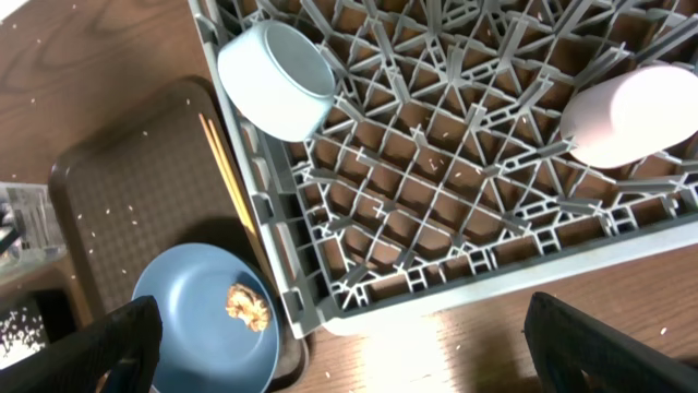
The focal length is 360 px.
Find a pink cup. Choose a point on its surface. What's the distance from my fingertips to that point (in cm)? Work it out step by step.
Where the fingertips would meet: at (344, 324), depth ≈ 9.5 cm
Pink cup: at (633, 114), depth ≈ 24.4 cm
Forward = object depth - fingertip depth = 24.4 - 9.5 = 14.9 cm
Right of the fingertips ≈ 20.0 cm
Down from the fingertips ≈ -9.1 cm
Straight-line distance = √(forward² + right² + down²) = √(14.9² + 20.0² + (-9.1)²) = 26.5 cm
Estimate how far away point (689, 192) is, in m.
0.307
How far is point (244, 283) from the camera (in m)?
0.436
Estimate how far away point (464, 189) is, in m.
0.369
